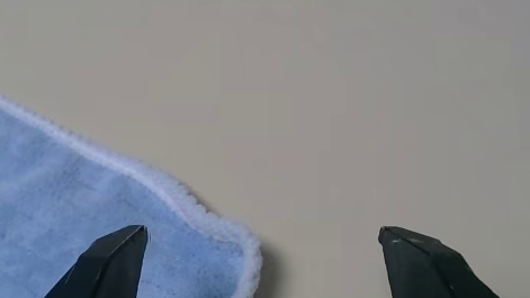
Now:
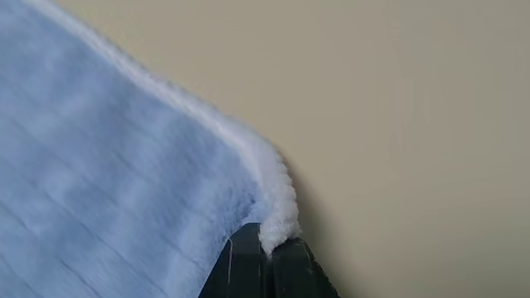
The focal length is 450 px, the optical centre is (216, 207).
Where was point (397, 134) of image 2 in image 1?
[278, 154]
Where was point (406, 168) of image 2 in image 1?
[286, 176]
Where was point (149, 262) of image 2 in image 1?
hidden
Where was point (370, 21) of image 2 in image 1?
[251, 78]
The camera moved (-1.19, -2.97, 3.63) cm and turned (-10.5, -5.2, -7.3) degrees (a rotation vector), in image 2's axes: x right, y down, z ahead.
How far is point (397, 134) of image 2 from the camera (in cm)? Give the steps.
Same point in image 1: (278, 154)
Lens distortion: small
Without the rotation = (278, 154) rotated by (10.5, 5.2, 7.3) degrees = (336, 78)
Shift in x = 336 - 397 = -61 px
Pixels from centre = 336 - 216 = 120 px
Depth = (focal length · move right - pixels from centre · move ahead) / shift = (450 · (-1.19) - 120 · 3.63) / (-61) = (-535.5 - 435.6) / (-61) = -971.1 / (-61) = 15.9 cm
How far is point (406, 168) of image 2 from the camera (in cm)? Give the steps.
Same point in image 1: (286, 176)
Lens distortion: small
Without the rotation = (286, 176) rotated by (10.5, 5.2, 7.3) degrees = (340, 102)
Shift in x = 340 - 406 = -66 px
Pixels from centre = 340 - 216 = 124 px
Depth = (focal length · move right - pixels from centre · move ahead) / shift = (450 · (-1.19) - 124 · 3.63) / (-66) = (-535.5 - 450.12) / (-66) = -985.62 / (-66) = 14.9 cm
